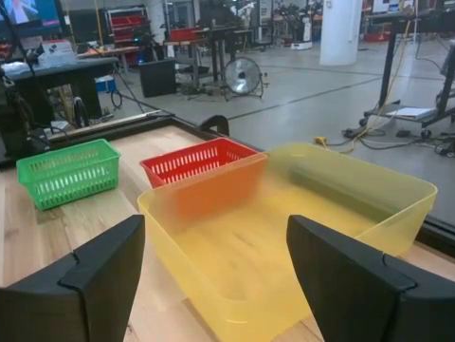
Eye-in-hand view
- EE vertical move in image to aim at the yellow bin @ (221, 248): down
- the red basket @ (181, 164) left/right of gripper: left
- the yellow bin @ (221, 248) L/R: right
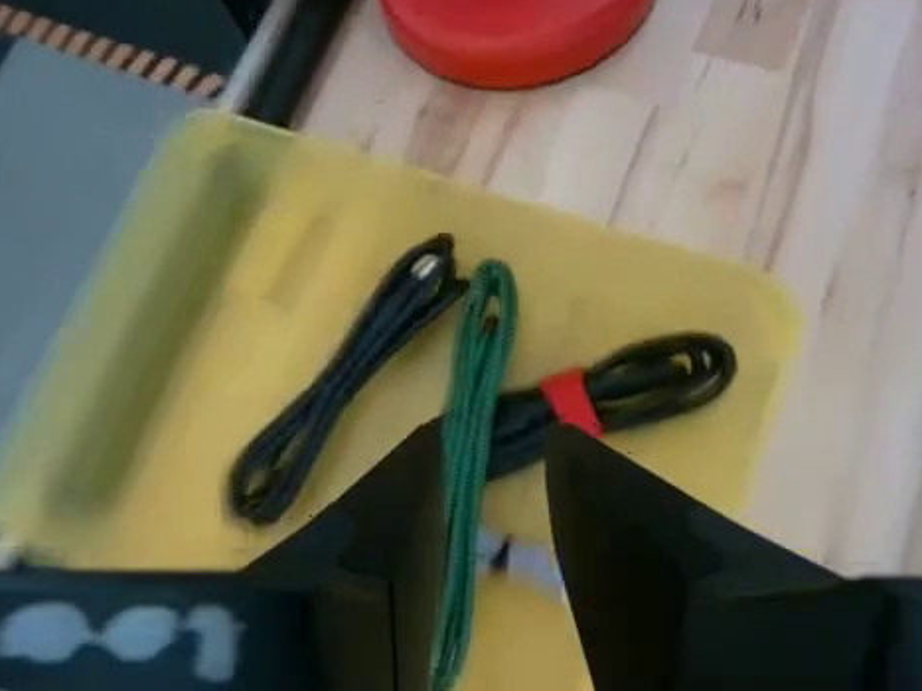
- the yellow bin @ (265, 233) left/right of gripper: left
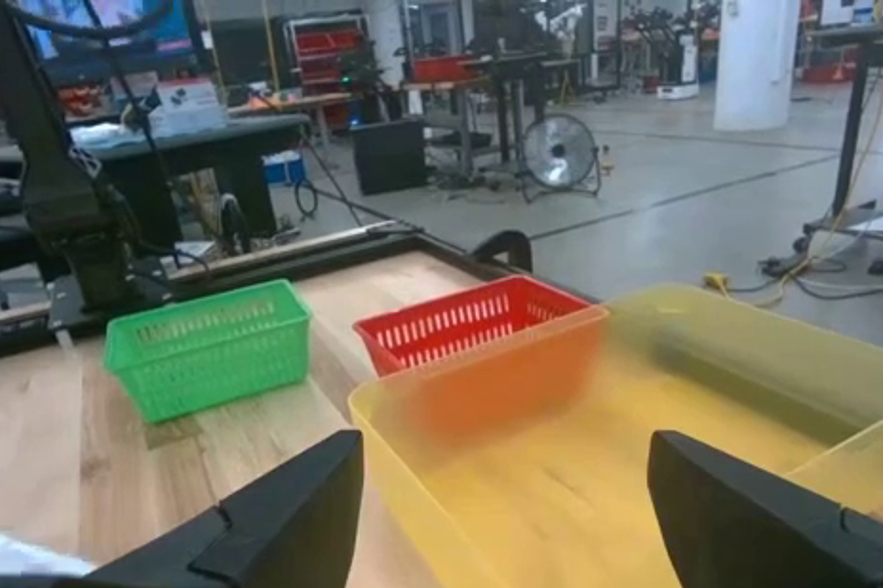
- the red basket @ (440, 326) left/right of gripper: left
